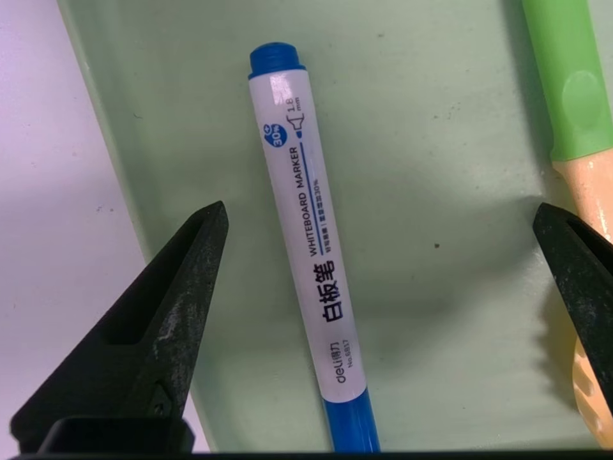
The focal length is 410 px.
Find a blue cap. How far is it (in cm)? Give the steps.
Pixel: (272, 58)
Edges: (250, 62), (297, 54)
Apparent span = sqrt((297 - 250)^2 + (62 - 54)^2) = 48 px
True span ≈ 1.2 cm
Distance = focal length * true span / apparent span = 410 * 1.2 / 48 = 10.2 cm
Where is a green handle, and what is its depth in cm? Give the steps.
Pixel: (559, 23)
Edges: (541, 81), (601, 70)
Apparent span = sqrt((601 - 541)^2 + (81 - 70)^2) = 61 px
True span ≈ 1.5 cm
Distance = focal length * true span / apparent span = 410 * 1.5 / 61 = 10.1 cm
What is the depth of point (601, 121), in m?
0.106
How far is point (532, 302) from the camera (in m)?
0.131
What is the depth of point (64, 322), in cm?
14.8
